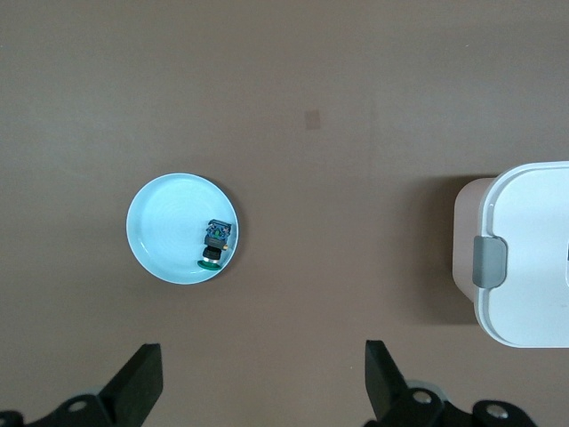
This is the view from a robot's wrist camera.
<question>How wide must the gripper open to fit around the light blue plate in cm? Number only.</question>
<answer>18.2</answer>
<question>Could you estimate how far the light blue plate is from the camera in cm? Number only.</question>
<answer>57.2</answer>
